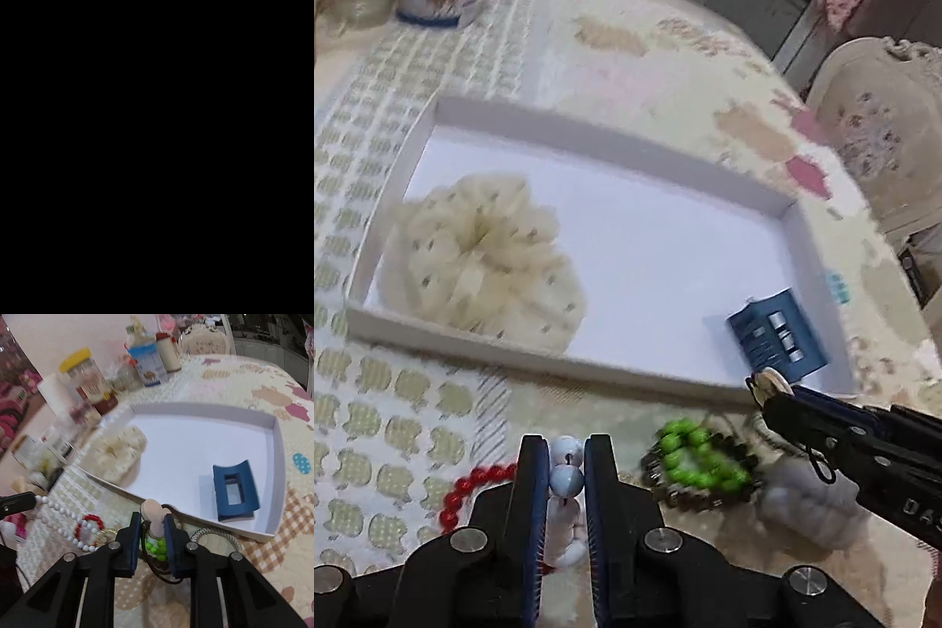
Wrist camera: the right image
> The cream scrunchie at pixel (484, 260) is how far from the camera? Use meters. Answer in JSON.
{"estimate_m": 0.255}
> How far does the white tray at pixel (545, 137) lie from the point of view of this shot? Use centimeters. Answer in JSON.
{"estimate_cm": 36.1}
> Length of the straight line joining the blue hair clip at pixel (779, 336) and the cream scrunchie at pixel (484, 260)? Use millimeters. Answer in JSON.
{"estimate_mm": 210}
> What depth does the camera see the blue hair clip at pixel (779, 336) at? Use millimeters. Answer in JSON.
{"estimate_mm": 330}
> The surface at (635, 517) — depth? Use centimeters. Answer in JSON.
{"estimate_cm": 8.6}
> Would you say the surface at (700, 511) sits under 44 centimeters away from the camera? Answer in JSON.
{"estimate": true}
